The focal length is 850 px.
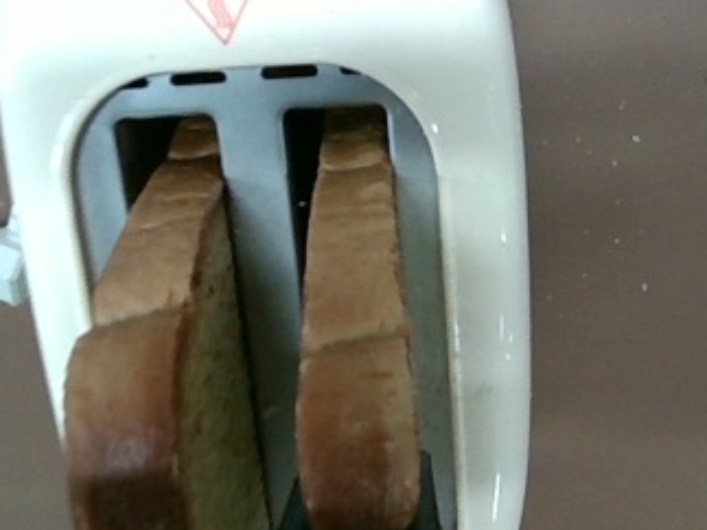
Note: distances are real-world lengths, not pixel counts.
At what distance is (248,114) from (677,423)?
11.22 inches

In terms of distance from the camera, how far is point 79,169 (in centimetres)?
21.2

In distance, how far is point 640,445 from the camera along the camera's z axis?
0.404 m

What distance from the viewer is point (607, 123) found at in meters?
0.350

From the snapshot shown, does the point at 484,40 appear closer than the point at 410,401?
No

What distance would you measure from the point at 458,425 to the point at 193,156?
3.85 inches

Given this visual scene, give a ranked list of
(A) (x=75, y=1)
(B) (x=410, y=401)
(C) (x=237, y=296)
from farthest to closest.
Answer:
(C) (x=237, y=296) > (A) (x=75, y=1) > (B) (x=410, y=401)

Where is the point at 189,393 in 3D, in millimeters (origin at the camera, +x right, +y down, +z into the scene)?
(-31, 24, 167)

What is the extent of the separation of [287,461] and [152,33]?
11.8 cm

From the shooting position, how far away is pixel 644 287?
375 millimetres

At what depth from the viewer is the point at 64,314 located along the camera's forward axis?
0.737ft

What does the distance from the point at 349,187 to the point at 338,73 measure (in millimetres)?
30

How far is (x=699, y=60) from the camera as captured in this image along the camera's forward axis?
336 mm

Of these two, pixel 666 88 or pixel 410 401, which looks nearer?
pixel 410 401

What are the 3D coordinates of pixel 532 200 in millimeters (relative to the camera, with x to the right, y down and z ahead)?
(79, -28, 366)

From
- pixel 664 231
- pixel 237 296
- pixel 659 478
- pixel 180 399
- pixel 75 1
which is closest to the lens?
pixel 180 399

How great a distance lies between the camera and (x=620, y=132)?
351 millimetres

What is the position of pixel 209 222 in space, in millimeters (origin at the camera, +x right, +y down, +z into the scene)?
(-32, -10, 196)

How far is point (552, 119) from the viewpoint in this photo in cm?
35.2

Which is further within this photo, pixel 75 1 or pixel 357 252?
pixel 75 1

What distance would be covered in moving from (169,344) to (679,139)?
0.263 m

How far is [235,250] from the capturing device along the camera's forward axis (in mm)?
218

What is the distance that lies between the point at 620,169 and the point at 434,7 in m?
0.194
